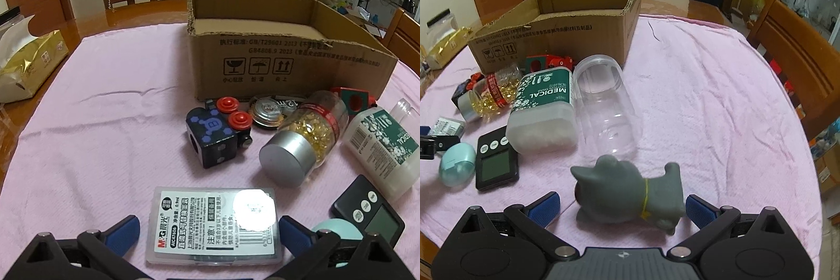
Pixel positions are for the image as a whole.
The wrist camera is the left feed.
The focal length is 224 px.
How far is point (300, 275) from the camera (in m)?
0.06
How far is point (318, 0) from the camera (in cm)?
255.2
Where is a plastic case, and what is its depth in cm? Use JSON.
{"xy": [214, 225], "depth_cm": 13.9}
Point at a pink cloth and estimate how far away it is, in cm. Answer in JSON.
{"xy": [97, 131], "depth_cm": 20.1}
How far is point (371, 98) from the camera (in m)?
0.18
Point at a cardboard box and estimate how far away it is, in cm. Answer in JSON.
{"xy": [287, 61], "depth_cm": 18.8}
